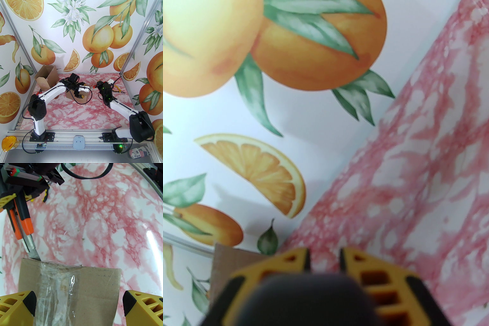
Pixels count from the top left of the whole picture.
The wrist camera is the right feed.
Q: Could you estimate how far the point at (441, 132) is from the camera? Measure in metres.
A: 0.289 m
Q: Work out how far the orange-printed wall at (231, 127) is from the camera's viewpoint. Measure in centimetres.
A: 42.4 cm
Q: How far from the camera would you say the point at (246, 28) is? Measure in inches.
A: 11.8 in
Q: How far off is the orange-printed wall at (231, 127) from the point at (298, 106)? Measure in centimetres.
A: 15.7 cm
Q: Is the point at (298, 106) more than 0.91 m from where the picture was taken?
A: no
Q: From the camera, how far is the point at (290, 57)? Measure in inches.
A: 13.9 in
